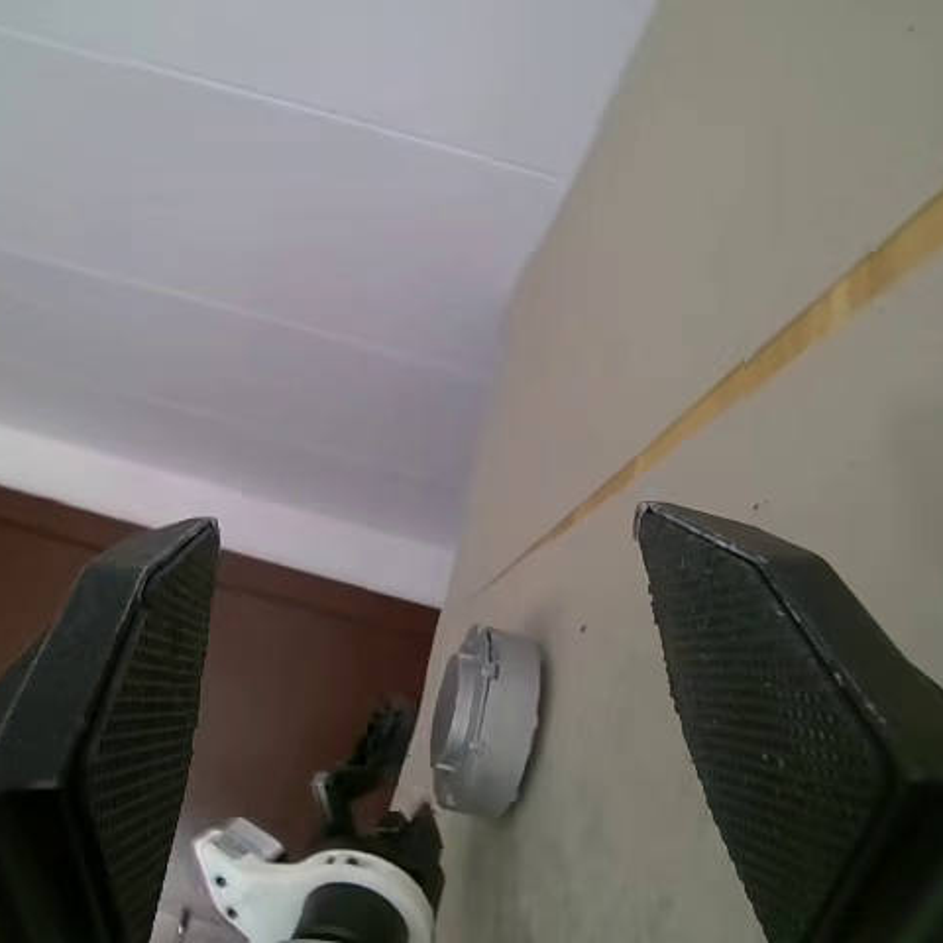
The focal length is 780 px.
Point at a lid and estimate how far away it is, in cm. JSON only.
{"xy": [490, 720], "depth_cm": 33.0}
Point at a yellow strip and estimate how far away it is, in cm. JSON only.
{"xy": [800, 325], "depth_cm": 20.2}
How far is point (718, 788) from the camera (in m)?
0.082
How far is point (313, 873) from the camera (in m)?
0.326
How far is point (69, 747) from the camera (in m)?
0.058
